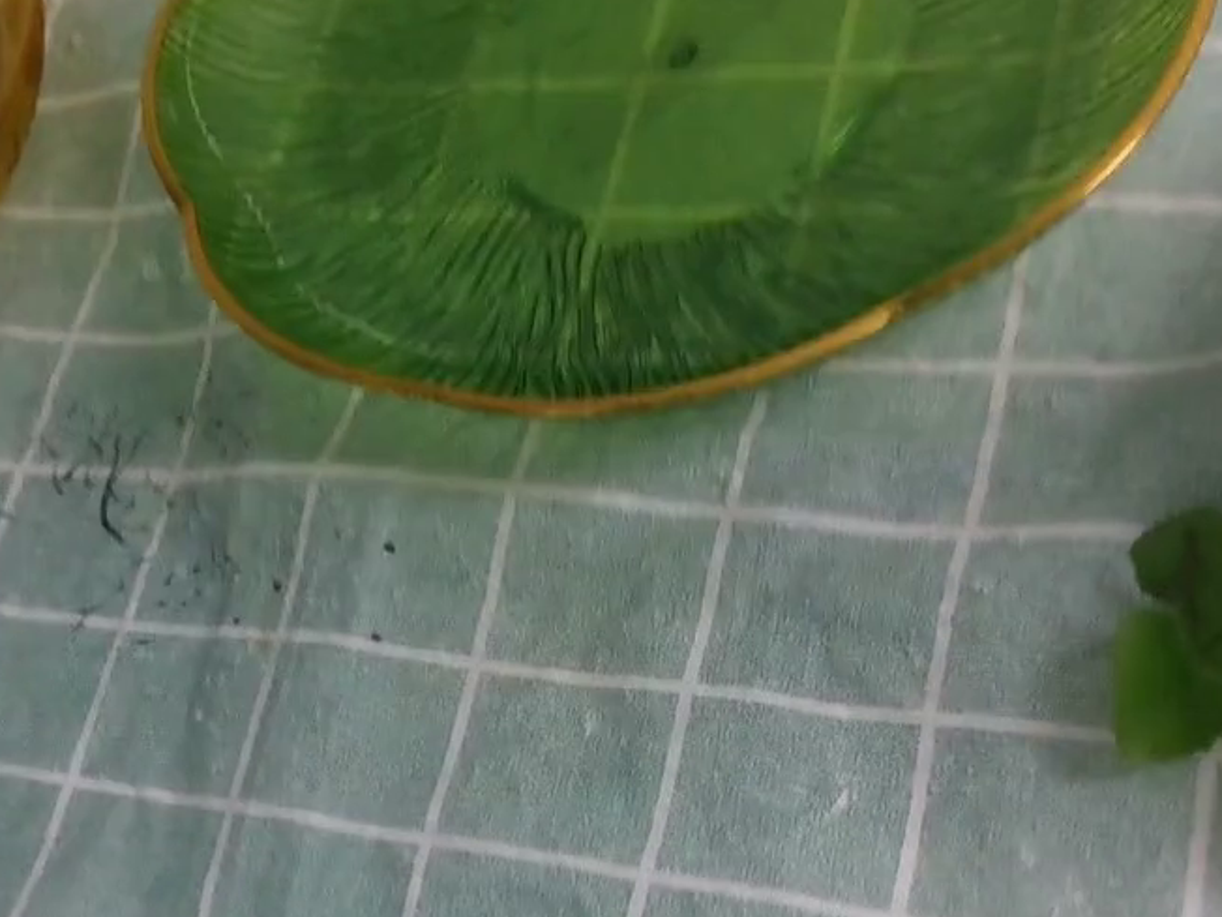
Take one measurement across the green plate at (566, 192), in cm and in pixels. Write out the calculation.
Physical size ≈ 20.5 cm
Opposite edges: (171, 192), (1089, 192)
Size in the image = 1089 - 171 = 918 px
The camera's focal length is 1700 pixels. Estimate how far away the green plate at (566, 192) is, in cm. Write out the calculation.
Depth = focal length * physical size / size in the image = 1700 * 20.5 / 918 = 38.0 cm
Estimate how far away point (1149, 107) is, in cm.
32.0
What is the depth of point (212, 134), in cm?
42.1
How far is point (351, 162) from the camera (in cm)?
43.0
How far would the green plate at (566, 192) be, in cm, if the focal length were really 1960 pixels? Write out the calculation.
Depth = focal length * physical size / size in the image = 1960 * 20.5 / 918 = 43.8 cm
